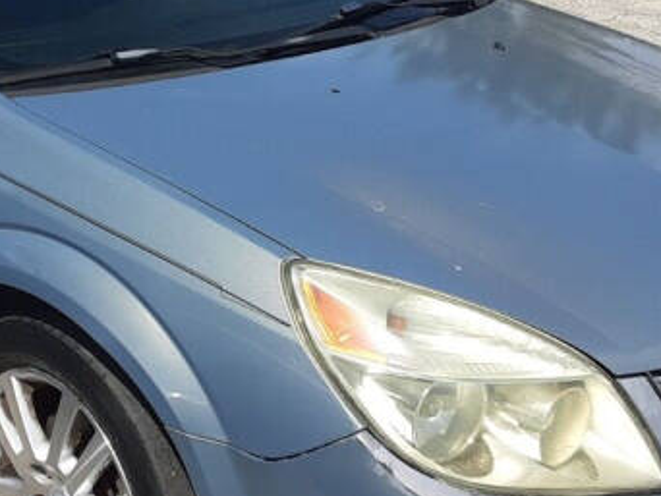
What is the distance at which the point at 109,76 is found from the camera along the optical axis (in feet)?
9.61

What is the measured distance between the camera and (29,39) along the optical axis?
3004mm

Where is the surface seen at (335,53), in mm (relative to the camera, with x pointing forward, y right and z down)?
(3235, 10, -435)

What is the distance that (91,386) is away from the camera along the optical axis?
2512 millimetres

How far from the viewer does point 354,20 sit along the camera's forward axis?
3.47 m

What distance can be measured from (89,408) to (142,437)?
14 cm

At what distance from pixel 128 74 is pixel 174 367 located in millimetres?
813

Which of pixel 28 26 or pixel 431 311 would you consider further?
pixel 28 26

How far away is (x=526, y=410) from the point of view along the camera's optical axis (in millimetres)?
2293

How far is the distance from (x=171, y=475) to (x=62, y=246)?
1.50 ft

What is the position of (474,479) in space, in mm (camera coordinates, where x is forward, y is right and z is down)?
(2249, 216, 352)

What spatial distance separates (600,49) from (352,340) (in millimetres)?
1668

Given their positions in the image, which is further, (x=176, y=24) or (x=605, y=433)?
(x=176, y=24)

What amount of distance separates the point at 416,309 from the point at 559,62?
131cm

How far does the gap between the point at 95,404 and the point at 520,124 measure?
1.07m

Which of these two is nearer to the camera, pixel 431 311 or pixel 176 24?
pixel 431 311

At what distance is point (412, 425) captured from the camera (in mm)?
2266

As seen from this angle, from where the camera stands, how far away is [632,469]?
231 centimetres

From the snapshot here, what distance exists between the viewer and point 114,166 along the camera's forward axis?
8.42 feet

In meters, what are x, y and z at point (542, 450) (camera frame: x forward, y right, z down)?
(2.29, 0.32, 0.31)

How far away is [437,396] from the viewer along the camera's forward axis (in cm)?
228
